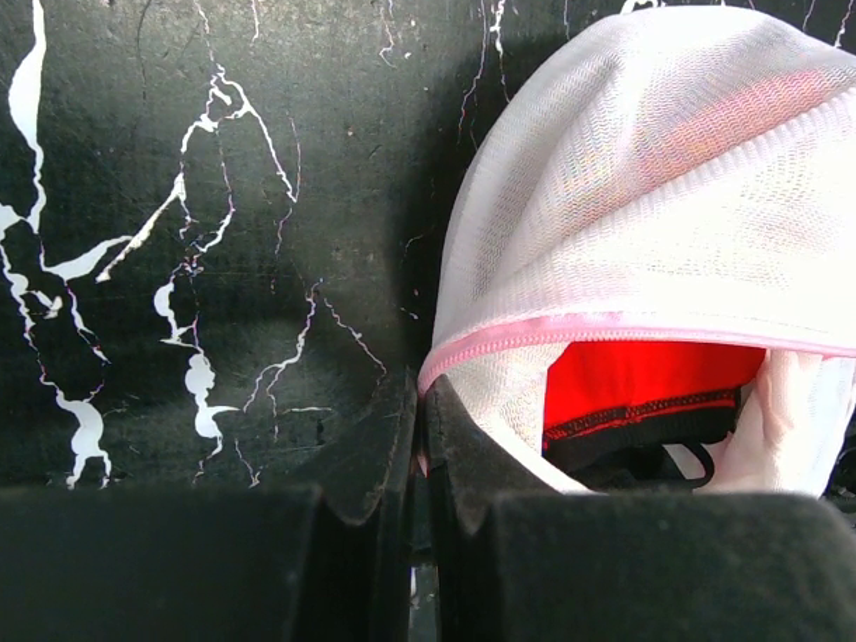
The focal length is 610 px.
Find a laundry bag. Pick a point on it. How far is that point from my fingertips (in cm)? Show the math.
Where the fingertips would meet: pixel (420, 383), depth: about 14.9 cm
Laundry bag: pixel (657, 287), depth: about 12.0 cm
Forward = object depth - fingertip depth = 12.0 - 14.9 = -2.9 cm
Right of the fingertips: about 4.7 cm
Down from the fingertips: about -2.2 cm
Distance = sqrt(forward^2 + right^2 + down^2) = sqrt((-2.9)^2 + 4.7^2 + (-2.2)^2) = 5.9 cm
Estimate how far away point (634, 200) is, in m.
0.133
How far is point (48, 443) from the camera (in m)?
0.170
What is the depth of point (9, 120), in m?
0.144
